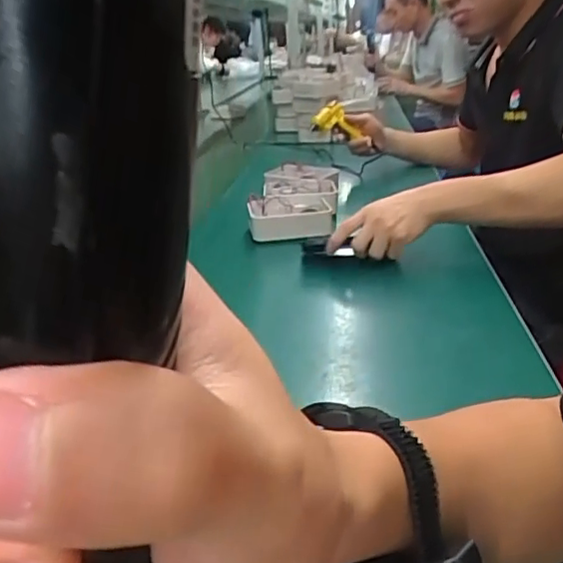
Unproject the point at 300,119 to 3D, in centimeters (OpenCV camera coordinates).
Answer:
(5.1, -42.6, 151.7)

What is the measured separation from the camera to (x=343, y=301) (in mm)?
690

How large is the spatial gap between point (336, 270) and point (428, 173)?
2.120ft

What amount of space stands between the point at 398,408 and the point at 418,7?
2574 millimetres

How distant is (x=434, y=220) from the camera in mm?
753

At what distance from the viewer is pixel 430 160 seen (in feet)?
4.27

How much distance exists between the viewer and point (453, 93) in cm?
256.4

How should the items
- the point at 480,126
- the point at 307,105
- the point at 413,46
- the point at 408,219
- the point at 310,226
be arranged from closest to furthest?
the point at 408,219 < the point at 310,226 < the point at 480,126 < the point at 307,105 < the point at 413,46

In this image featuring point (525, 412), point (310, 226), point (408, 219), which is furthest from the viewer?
point (310, 226)

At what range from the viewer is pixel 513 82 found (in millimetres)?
942

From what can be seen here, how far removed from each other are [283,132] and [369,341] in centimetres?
113.6

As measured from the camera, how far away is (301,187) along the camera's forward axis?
1001mm

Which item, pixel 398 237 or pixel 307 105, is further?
pixel 307 105

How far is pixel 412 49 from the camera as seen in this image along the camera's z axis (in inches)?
100.44

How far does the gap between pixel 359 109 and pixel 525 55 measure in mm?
548

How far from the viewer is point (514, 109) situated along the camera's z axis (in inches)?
37.06

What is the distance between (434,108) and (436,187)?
1946 mm

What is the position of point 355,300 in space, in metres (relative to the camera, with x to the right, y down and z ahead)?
(0.088, 0.023, 0.685)

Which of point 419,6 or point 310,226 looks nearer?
point 310,226

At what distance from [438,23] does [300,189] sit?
1925mm

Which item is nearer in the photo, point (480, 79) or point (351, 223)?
point (351, 223)

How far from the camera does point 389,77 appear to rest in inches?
95.13

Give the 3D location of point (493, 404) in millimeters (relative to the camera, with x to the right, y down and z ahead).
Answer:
(117, 68, 318)
